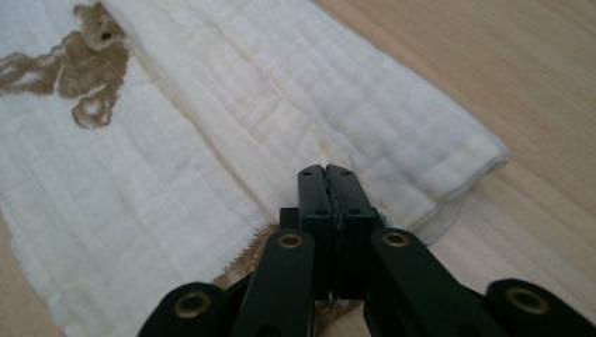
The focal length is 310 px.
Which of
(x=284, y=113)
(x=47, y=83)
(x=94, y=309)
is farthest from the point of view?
(x=47, y=83)

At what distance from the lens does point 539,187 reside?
4.65 inches

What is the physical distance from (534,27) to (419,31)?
57mm

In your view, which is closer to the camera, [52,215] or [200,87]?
[52,215]

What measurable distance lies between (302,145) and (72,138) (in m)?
0.088

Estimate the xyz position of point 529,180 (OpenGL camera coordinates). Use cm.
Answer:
(9.1, -0.5, -11.9)

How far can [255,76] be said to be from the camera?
0.127 m

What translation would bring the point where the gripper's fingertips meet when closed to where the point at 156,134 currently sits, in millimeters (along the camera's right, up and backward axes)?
(-62, 20, -3)

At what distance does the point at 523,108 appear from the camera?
0.133 m

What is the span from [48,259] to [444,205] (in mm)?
121

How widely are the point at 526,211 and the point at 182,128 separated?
135mm

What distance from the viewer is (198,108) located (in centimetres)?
12.0

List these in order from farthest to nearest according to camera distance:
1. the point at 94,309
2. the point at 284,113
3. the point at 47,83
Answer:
the point at 47,83 → the point at 284,113 → the point at 94,309

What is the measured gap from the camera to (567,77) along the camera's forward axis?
13.9 centimetres

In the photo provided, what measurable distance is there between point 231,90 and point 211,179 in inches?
1.59

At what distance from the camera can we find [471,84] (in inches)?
5.43

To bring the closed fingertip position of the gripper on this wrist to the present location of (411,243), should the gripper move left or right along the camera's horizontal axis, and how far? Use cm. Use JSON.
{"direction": "right", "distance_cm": 1.7}

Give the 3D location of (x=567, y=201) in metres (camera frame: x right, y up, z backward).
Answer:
(0.103, -0.013, -0.116)

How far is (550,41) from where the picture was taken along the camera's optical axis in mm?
147

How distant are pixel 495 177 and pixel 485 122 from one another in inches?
0.99

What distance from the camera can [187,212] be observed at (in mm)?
98

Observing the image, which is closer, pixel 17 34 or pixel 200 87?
pixel 200 87

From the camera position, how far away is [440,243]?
0.336 ft

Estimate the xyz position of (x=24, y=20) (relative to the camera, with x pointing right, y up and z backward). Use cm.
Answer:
(-14.0, 7.6, -15.7)

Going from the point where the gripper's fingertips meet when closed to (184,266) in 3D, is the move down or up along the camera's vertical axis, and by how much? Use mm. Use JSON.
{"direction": "down", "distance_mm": 23}

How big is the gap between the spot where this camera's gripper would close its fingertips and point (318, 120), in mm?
25
